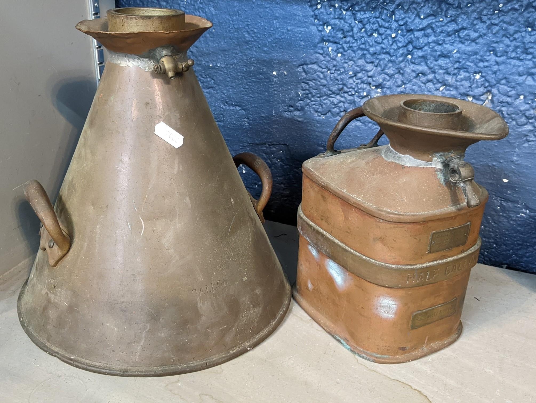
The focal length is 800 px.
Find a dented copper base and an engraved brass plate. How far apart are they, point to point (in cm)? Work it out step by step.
Dented copper base: pixel (378, 310), depth ≈ 66.4 cm
Engraved brass plate: pixel (434, 314), depth ≈ 67.3 cm
Difference in the image plane ≈ 4.8 cm
Depth difference = 67.3 - 66.4 = 0.9 cm
Distance = sqrt(difference in the image plane^2 + depth difference^2) = sqrt(4.8^2 + 0.9^2) = 4.9 cm
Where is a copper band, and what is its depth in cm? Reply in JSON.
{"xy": [386, 269], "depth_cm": 64.3}
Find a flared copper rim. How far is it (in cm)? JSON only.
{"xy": [468, 113], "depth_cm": 67.3}
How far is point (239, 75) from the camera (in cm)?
87.0
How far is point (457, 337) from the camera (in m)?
0.710
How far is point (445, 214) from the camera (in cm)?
62.5
